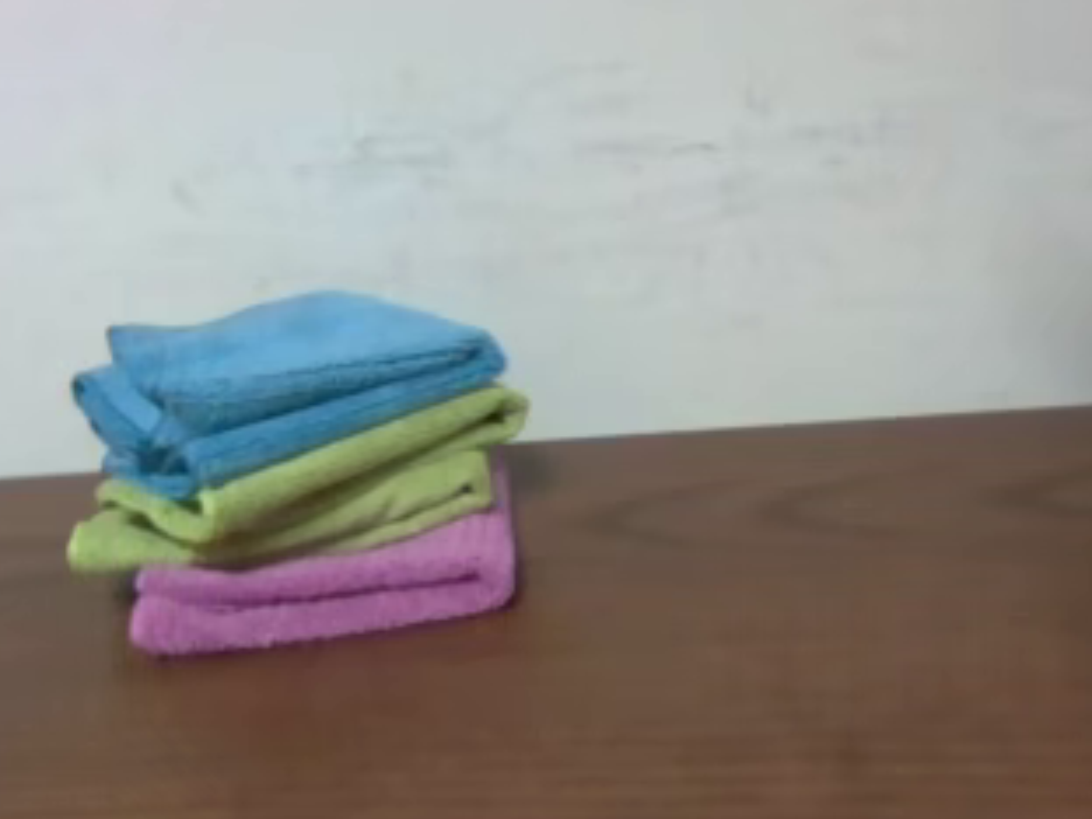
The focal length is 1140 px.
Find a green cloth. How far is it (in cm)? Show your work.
Position in the image: (397, 481)
Endpoints: (67, 555), (485, 453)
Apparent size = √((485 − 67)² + (555 − 453)²) = 430 px
Actual size ≈ 18.0 cm
Distance = focal length × actual size ÷ apparent size = 1140 × 18.0 ÷ 430 = 47.7 cm
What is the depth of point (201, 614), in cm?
45.5
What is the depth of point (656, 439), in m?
0.630
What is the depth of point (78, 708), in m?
0.438
